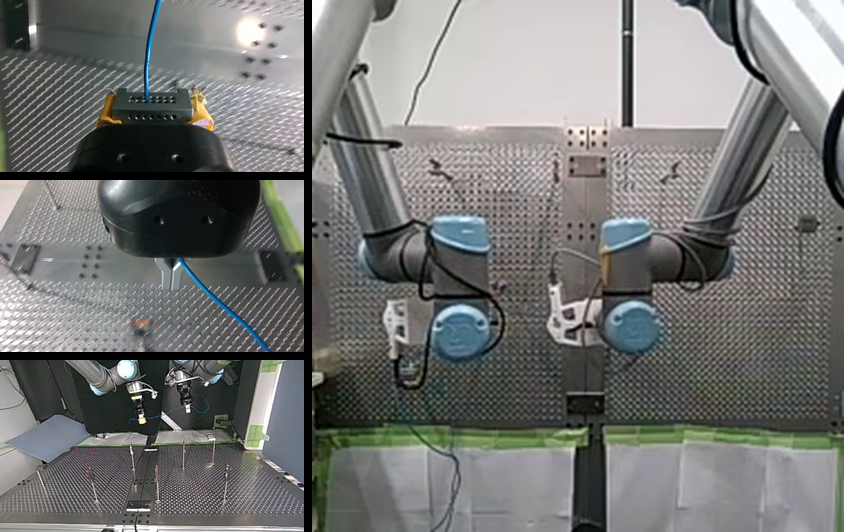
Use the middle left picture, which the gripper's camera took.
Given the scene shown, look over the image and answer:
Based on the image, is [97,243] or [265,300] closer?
[265,300]

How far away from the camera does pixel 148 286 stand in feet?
1.706

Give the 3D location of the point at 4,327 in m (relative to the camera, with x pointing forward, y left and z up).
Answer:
(0.462, 0.318, -0.120)

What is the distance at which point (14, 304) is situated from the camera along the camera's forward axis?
0.491m

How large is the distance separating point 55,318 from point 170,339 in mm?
251

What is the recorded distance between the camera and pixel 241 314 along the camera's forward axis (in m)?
0.484

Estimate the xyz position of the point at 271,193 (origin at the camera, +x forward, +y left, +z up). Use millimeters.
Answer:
(726, -393, 258)

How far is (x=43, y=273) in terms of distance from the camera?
1.763ft

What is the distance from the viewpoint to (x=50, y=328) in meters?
0.463

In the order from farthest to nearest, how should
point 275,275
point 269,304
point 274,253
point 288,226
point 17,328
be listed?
point 288,226 → point 274,253 → point 275,275 → point 269,304 → point 17,328

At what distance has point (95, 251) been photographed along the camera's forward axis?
579 millimetres

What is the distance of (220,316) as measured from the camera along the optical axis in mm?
481

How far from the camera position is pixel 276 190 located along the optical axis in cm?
73.4

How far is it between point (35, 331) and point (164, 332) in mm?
270

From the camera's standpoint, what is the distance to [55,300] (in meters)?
0.498

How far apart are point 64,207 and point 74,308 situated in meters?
0.352

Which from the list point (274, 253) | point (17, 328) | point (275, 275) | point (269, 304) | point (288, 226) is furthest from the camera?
point (288, 226)

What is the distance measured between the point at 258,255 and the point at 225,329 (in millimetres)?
232

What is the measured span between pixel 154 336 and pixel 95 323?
0.131m

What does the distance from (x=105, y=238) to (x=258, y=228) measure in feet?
1.446

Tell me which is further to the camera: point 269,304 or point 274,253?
point 274,253

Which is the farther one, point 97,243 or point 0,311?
point 97,243

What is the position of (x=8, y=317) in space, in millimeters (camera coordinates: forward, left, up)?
(475, 317, -101)
